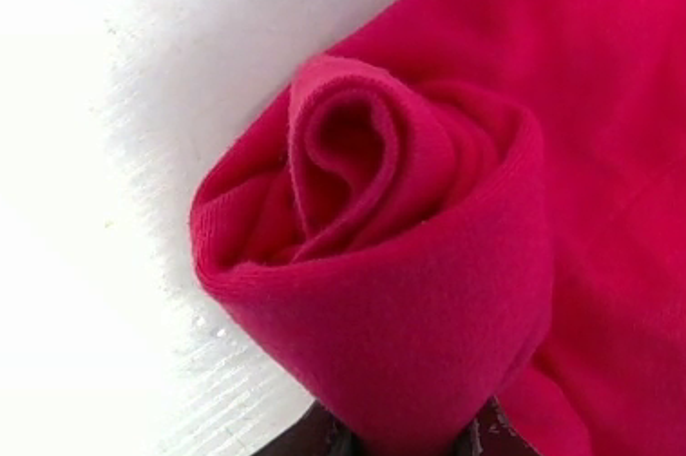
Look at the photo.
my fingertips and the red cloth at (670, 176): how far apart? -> Approximately 7.3 cm.
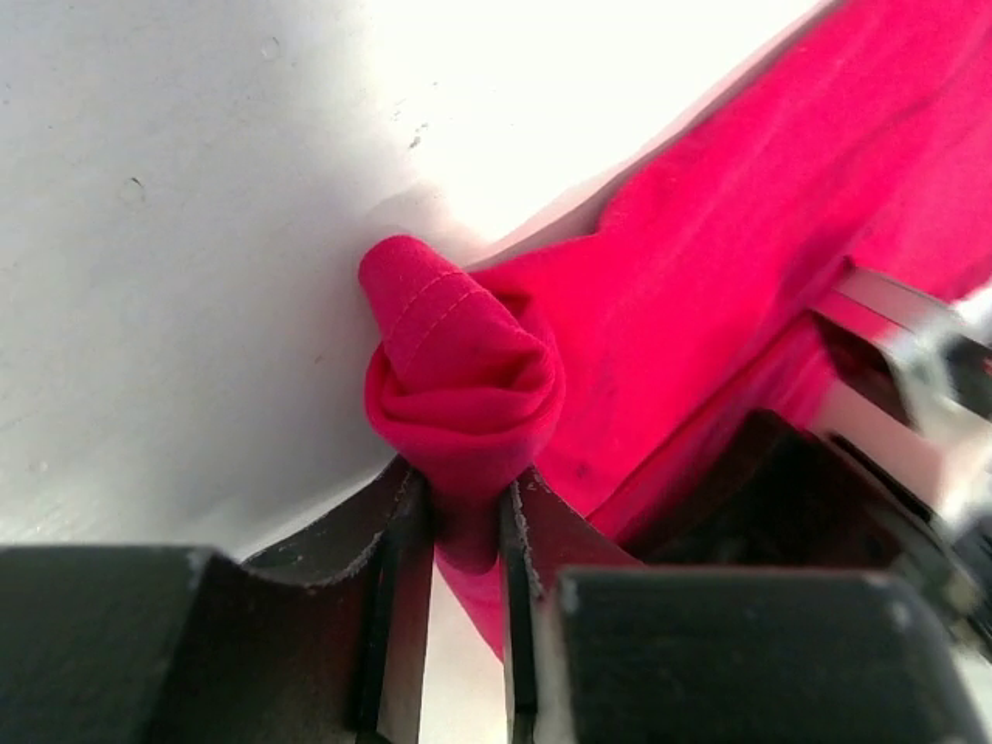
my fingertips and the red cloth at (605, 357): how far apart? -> Approximately 4.7 cm.
